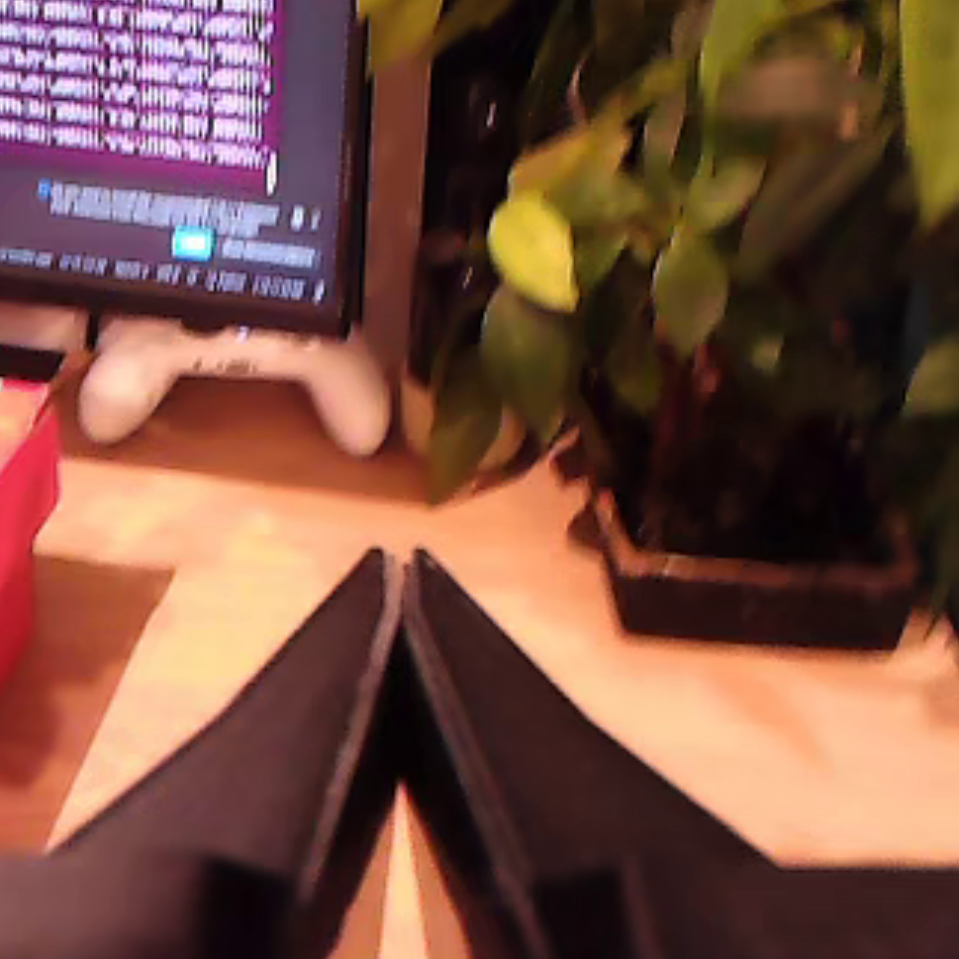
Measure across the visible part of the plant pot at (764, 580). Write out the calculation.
Real size ~ 12.2 cm
Opposite edges: (604, 561), (903, 626)
Size in the image = sqrt((903 - 604)**2 + (626 - 561)**2) = 306 px
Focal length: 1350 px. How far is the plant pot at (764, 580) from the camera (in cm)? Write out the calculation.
Depth = focal length * real size / size in the image = 1350 * 12.2 / 306 = 53.8 cm
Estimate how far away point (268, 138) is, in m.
0.531
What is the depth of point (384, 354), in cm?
67.8
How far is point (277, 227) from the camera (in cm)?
54.3
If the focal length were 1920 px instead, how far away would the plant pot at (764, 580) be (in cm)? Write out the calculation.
Depth = focal length * real size / size in the image = 1920 * 12.2 / 306 = 76.5 cm
